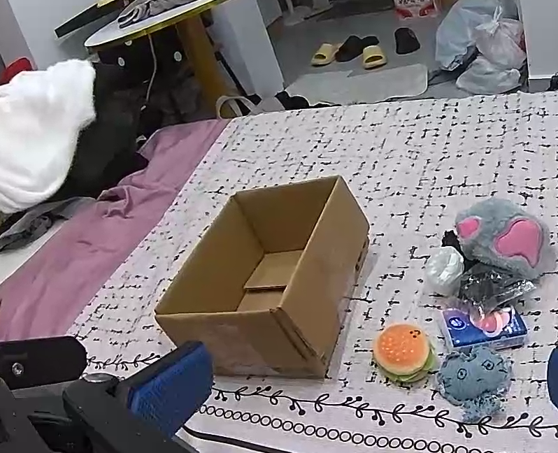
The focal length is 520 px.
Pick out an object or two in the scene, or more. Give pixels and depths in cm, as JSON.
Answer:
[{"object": "blue plush", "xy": [472, 377], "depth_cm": 39.9}, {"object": "blue tissue pack", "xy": [484, 326], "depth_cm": 43.1}, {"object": "burger plush", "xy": [402, 351], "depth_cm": 42.9}]

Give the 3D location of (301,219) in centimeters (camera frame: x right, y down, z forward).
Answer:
(2.5, -0.9, 60.5)

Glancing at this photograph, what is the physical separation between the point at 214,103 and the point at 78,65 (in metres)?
0.499

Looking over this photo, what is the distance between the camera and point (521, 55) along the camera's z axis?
5.258ft

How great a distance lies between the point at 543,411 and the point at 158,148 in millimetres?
921

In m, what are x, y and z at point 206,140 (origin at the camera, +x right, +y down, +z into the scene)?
(-0.152, -0.175, 1.067)

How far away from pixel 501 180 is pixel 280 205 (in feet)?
0.928

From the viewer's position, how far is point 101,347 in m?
0.646

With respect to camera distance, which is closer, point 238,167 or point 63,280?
point 63,280

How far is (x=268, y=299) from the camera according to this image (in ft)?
1.937

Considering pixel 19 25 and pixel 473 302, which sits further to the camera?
pixel 19 25

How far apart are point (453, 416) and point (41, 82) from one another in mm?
1005

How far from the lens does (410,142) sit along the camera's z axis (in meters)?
0.773

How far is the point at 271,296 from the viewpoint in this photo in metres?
0.594

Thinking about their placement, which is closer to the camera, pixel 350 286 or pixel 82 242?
pixel 350 286

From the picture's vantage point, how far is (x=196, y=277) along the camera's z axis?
554 mm

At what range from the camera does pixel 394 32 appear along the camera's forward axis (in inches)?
99.85

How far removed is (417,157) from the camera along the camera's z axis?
2.398ft
